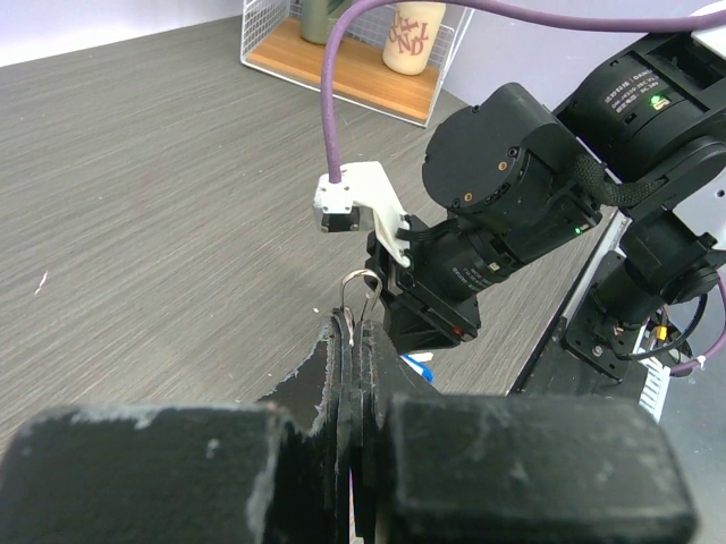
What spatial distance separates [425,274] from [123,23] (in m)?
0.640

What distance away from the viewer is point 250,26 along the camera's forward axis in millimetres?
662

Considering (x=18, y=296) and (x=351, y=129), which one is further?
(x=351, y=129)

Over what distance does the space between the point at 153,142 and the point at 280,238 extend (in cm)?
20.3

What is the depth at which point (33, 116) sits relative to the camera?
0.501 m

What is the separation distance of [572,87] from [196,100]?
0.567 meters

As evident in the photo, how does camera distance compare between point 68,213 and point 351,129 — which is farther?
point 351,129

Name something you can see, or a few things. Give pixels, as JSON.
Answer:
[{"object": "keyring", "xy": [361, 283]}]

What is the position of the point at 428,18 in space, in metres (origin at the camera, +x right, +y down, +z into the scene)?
(0.100, -0.400, 0.690)

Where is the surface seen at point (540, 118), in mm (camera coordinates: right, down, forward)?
(83, -74, 209)

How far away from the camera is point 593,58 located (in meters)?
0.661

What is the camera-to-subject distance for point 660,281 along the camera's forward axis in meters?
0.426

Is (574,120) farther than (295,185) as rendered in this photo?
No

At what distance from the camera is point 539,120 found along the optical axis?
0.681 feet

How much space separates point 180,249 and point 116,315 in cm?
8.9

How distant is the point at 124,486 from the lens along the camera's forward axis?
0.030 meters

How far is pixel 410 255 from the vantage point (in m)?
0.302

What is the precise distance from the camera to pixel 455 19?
747 millimetres
